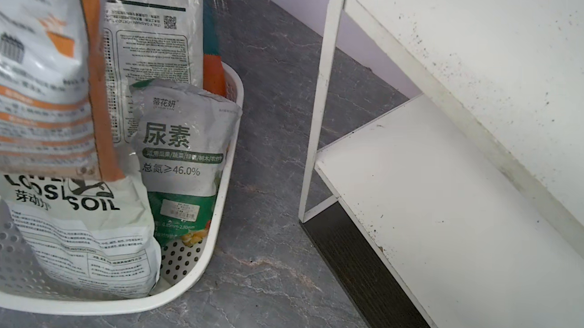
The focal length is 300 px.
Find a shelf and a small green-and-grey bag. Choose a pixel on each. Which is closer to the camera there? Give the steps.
Shelf: pixel (558, 87), depth ≈ 16.8 cm
Small green-and-grey bag: pixel (183, 147), depth ≈ 33.2 cm
Compare the depths: 16.8 < 33.2
Answer: shelf
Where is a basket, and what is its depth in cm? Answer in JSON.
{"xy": [89, 303], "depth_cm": 29.9}
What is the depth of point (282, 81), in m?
0.601
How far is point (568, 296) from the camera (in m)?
0.303
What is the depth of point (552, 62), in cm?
17.7
